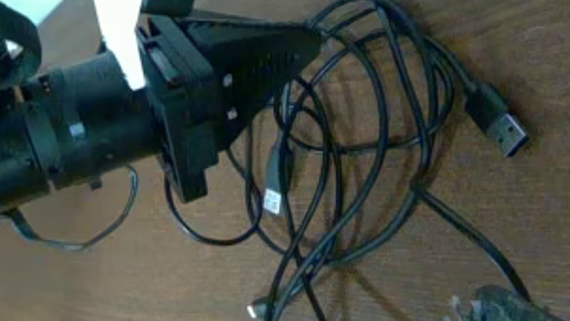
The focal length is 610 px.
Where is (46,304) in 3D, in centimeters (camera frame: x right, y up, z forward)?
(-27.3, -16.6, 68.7)

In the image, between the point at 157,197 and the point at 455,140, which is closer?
the point at 455,140

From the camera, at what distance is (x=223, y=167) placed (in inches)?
16.73

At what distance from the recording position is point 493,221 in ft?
0.864

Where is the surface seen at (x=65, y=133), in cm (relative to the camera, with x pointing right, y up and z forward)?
(-9.6, 1.1, 25.7)

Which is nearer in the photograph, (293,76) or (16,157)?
(16,157)

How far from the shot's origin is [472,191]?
272 millimetres

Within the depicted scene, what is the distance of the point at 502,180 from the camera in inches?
10.31

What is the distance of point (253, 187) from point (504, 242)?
0.170 metres

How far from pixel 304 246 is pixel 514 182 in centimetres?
12.7

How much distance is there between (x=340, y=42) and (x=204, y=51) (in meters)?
0.100

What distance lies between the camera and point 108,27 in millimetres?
264

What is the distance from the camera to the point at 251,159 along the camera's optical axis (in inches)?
15.69

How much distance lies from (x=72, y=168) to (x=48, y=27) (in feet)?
2.222

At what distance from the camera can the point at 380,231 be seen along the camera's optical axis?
0.309m

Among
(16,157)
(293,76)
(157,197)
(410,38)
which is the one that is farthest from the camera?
(157,197)

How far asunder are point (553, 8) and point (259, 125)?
19.2 centimetres

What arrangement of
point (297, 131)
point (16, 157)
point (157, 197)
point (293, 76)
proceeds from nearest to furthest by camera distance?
point (16, 157)
point (293, 76)
point (297, 131)
point (157, 197)

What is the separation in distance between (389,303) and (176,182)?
11.2 centimetres

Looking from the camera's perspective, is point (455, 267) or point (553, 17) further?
point (455, 267)

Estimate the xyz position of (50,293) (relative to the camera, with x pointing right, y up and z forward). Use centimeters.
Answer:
(-26.7, -15.2, 68.1)

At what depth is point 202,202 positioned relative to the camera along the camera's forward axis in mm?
439

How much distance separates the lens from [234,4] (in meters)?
0.439
